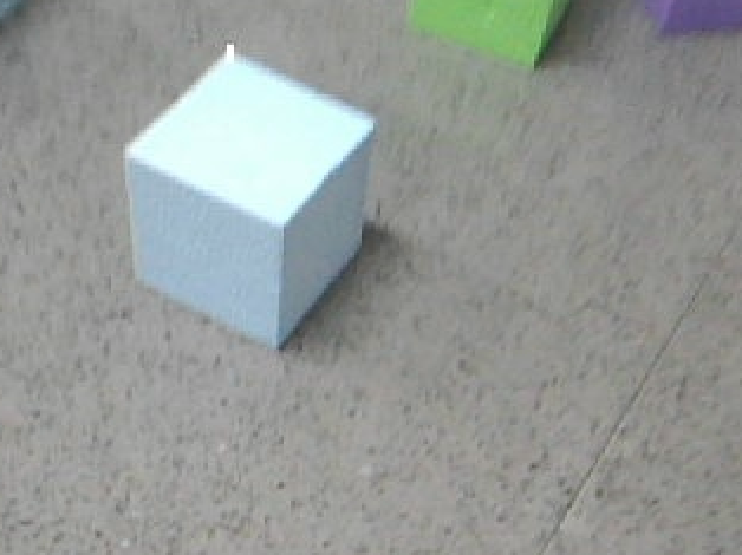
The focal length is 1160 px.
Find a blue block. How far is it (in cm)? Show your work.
Position in the image: (251, 173)
Edges: (188, 306), (298, 86)
Apparent span = sqrt((298 - 188)**2 + (306 - 86)**2) = 246 px
True span ~ 8.2 cm
Distance = focal length * true span / apparent span = 1160 * 8.2 / 246 = 38.7 cm
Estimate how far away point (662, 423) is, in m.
0.40
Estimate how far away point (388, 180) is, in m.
0.46
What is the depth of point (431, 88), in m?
0.49
